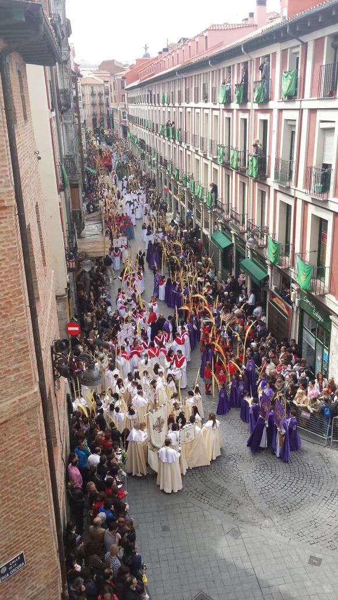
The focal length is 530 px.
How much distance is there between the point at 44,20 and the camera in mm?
6910

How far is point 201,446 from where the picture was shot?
43.2 ft

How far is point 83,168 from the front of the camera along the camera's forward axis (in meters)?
46.4

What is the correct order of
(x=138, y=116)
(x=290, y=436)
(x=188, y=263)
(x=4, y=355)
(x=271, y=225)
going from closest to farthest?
1. (x=4, y=355)
2. (x=290, y=436)
3. (x=271, y=225)
4. (x=188, y=263)
5. (x=138, y=116)

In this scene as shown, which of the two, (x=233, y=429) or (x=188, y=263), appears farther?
(x=188, y=263)

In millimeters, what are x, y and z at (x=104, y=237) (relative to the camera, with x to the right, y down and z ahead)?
(-2972, -2879, 24188)

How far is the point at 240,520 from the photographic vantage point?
11539mm

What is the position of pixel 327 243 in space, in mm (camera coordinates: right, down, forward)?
(4704, -1663, 15562)

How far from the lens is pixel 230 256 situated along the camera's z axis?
26.9 metres

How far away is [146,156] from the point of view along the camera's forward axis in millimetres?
61594

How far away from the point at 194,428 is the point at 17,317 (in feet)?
22.9

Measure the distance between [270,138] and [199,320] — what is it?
735 centimetres

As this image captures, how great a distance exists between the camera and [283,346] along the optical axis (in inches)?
682

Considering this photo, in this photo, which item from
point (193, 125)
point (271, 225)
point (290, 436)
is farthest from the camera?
point (193, 125)

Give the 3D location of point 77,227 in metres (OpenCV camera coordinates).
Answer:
(-4.52, -3.59, 25.83)

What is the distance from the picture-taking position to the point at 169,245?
29094mm

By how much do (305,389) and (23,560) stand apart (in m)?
9.51

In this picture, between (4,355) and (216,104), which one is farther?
(216,104)

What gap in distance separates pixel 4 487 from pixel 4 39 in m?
6.20

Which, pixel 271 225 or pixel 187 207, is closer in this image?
pixel 271 225

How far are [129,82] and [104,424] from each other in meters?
71.7

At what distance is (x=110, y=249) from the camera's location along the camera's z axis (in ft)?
96.6

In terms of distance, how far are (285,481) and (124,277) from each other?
13905 mm
